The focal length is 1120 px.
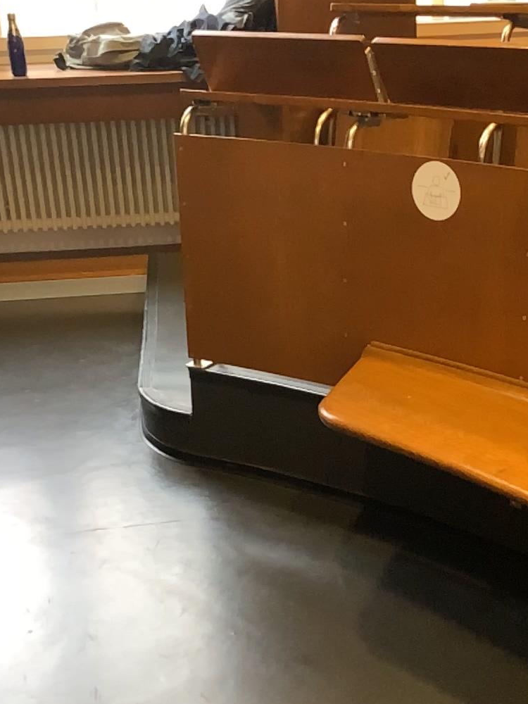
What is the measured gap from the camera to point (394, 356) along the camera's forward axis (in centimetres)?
281

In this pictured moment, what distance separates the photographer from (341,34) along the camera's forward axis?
2.90 m

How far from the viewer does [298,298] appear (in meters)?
3.02

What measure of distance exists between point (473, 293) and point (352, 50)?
724 mm

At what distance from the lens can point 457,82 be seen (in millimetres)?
2675

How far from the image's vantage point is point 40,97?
489 cm

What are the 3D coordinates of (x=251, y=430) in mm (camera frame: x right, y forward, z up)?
(-35, 3295, -230)

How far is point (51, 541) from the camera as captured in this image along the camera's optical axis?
3029 mm

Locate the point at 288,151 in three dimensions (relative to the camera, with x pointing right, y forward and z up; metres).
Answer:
(0.07, 2.94, 0.52)

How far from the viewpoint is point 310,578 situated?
278 centimetres

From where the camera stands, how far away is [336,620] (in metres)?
2.60

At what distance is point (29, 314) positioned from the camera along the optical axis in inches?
194

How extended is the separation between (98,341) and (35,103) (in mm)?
1112

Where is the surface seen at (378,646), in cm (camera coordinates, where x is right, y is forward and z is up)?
(26, 249, -66)
